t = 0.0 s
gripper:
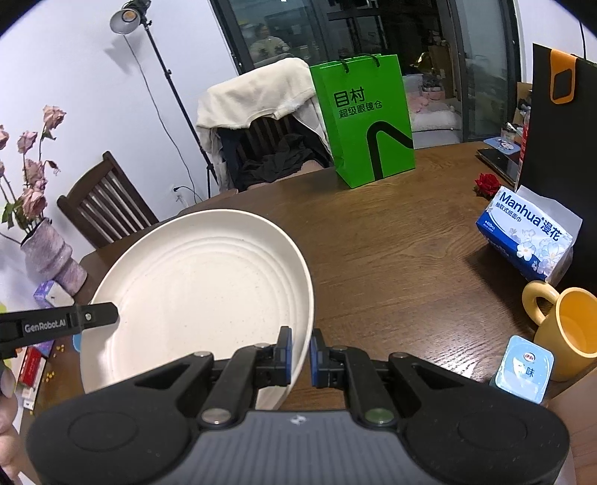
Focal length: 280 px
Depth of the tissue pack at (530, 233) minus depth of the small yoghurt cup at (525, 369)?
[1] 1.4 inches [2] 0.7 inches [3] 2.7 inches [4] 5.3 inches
[3]
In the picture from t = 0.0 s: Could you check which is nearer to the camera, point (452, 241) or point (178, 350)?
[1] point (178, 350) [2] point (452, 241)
[1]
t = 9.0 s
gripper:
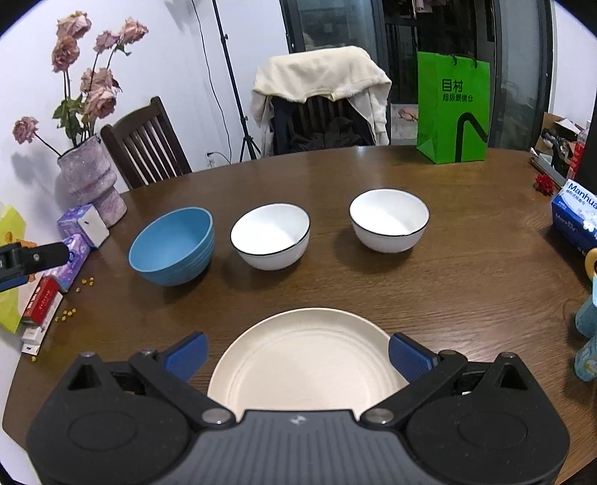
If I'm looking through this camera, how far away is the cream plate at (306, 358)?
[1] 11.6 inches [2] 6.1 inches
[1]
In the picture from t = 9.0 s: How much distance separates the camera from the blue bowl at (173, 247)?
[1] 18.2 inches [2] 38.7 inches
[1]
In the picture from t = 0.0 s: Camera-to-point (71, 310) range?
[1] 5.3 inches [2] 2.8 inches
[1]
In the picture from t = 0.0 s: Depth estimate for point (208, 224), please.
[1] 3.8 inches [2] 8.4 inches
[2]
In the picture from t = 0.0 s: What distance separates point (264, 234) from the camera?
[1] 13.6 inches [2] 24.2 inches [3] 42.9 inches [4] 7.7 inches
[4]
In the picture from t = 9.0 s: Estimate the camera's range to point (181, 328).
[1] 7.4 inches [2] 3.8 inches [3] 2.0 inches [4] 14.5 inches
[4]
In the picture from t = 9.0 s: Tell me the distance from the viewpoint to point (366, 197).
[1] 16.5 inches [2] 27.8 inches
[1]
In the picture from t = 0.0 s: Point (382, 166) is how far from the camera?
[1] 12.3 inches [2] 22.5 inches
[2]
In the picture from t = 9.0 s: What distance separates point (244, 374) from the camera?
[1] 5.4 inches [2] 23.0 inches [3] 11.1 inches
[3]
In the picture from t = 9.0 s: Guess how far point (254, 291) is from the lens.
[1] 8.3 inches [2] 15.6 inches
[2]
